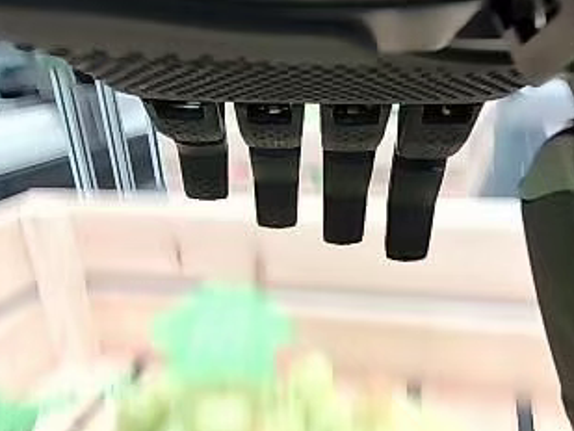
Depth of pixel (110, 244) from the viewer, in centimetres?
It's roughly 41 centimetres from the lens.
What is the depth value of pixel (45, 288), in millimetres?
405 millimetres, roughly.
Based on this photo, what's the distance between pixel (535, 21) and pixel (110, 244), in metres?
Best guess: 0.38 metres.
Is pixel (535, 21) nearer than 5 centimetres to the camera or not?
No.
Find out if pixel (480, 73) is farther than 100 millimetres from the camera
No.
